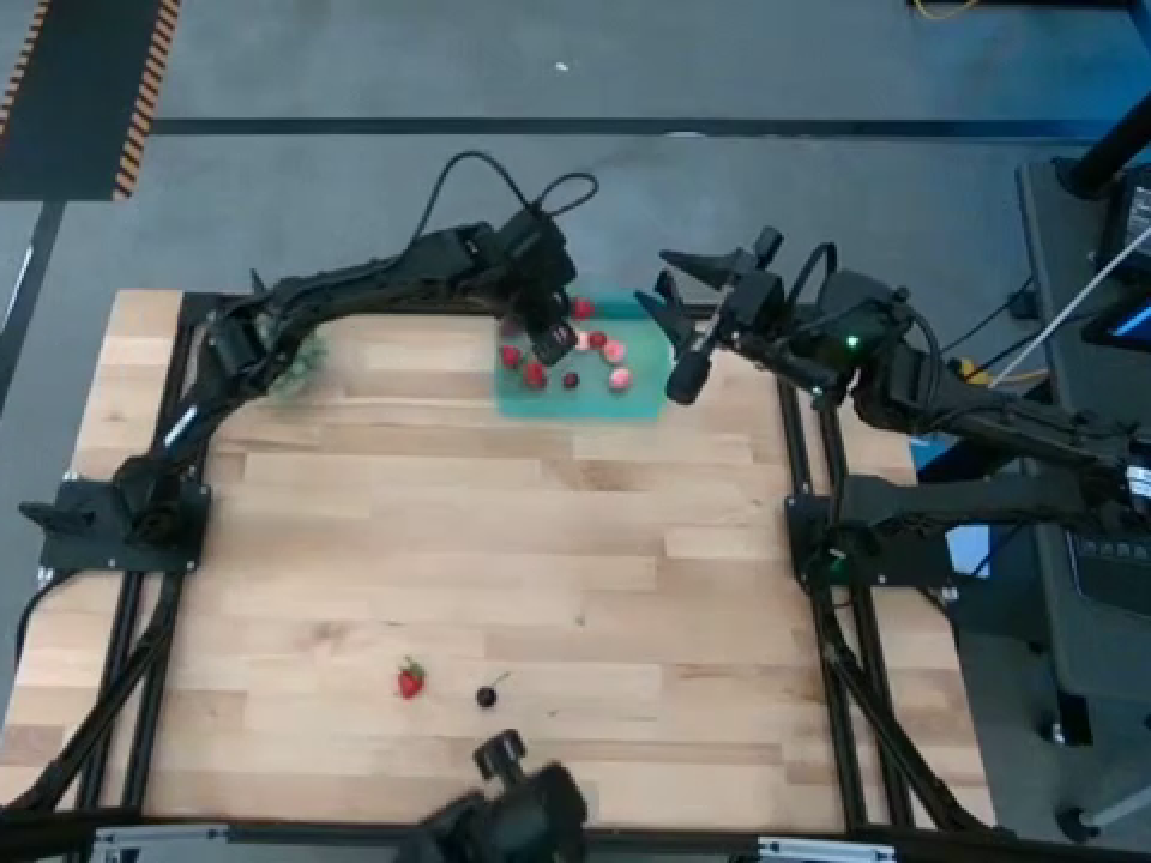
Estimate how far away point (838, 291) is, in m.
0.636
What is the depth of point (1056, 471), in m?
0.765
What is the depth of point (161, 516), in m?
0.929
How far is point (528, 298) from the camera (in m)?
0.951
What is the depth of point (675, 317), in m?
0.740
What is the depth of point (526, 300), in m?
0.950
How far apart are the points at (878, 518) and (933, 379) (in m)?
0.256
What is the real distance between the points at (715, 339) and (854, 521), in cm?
33.5
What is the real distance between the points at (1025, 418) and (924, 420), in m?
0.085
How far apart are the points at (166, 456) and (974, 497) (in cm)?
89.6
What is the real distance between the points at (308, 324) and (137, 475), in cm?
31.6
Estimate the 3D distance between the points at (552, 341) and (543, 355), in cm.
2.1
